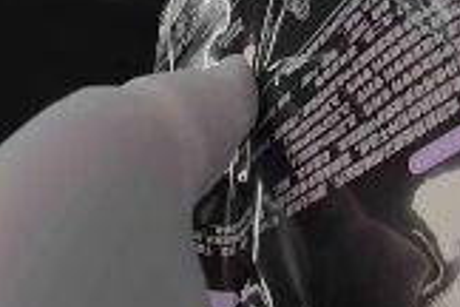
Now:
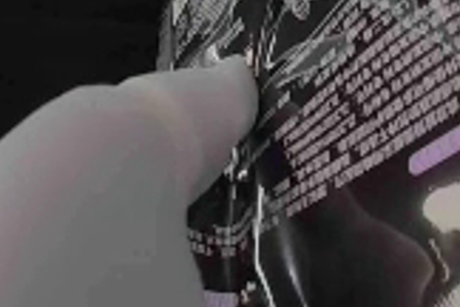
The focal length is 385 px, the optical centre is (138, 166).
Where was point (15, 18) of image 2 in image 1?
out of view
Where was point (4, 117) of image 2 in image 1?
[38, 86]
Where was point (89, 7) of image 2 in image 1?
out of view
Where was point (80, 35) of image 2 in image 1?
[118, 8]
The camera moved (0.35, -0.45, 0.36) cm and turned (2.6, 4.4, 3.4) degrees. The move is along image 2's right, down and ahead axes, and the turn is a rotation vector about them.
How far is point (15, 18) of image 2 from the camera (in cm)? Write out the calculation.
Match in image 1: out of view, so can't triangulate
Depth ~ 85.8 cm
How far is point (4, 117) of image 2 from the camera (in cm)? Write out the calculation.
Match in image 1: (38, 86)
Lens distortion: too large to triangulate
Depth ~ 73.9 cm
